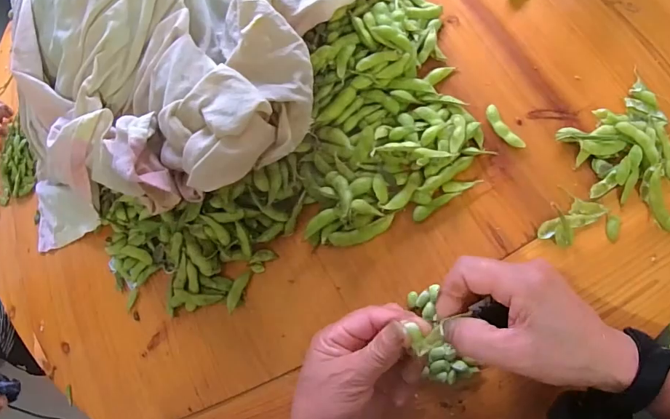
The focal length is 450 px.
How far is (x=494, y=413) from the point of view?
32.1cm

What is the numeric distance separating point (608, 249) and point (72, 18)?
0.532 meters

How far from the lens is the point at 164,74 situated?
12.87 inches

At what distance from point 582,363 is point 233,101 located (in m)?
0.294

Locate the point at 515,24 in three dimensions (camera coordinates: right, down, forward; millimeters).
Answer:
(171, -179, 380)

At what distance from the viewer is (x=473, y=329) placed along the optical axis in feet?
0.847

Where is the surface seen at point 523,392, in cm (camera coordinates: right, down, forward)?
(14.8, 15.3, 32.1)

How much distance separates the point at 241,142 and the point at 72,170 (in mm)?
183

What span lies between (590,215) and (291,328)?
27.3 centimetres

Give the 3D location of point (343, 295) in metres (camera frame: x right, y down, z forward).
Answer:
(0.006, 0.073, 0.375)

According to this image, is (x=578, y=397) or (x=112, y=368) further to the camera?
(x=112, y=368)

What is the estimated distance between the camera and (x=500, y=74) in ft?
1.228

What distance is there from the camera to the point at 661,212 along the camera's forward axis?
299 mm

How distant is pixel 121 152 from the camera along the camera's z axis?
0.307 metres

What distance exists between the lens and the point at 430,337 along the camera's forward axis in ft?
0.928

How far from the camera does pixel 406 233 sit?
36.8 centimetres

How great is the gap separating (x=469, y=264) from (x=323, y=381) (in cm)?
12.3

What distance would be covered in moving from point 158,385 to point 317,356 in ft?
0.712

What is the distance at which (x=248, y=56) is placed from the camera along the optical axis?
12.99 inches
